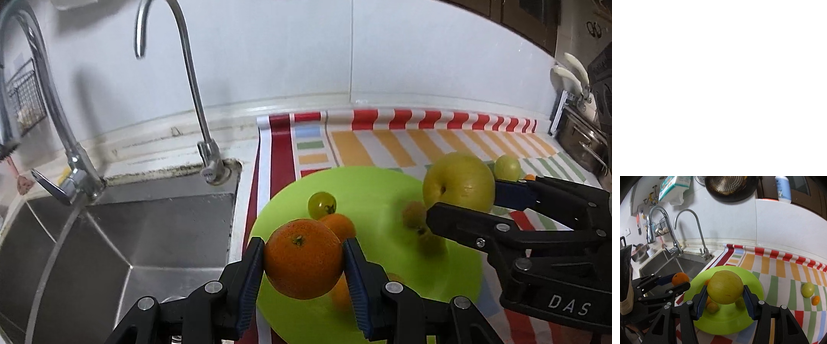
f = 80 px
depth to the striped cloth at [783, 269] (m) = 0.249
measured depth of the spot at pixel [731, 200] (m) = 0.265
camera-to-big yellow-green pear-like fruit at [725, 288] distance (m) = 0.090
